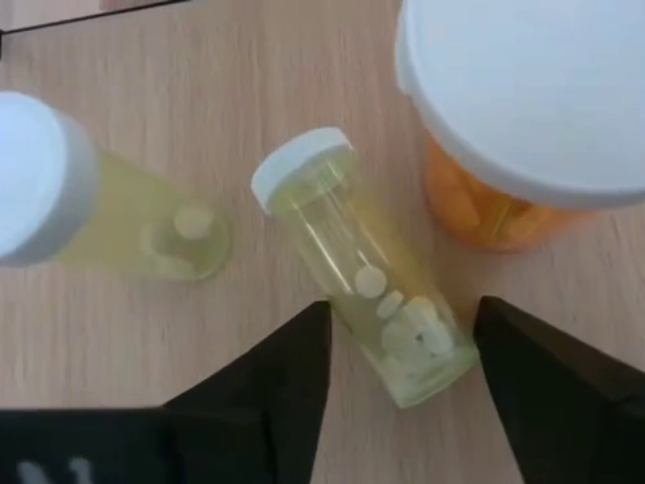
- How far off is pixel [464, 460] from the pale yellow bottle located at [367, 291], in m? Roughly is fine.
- ~0.04 metres
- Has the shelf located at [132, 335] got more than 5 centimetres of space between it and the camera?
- Yes
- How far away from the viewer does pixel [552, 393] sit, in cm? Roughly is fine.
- ~7 centimetres
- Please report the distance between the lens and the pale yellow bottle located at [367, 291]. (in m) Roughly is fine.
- ~0.10 metres
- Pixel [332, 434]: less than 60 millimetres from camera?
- No
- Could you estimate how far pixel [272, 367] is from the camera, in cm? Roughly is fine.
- ~7 centimetres
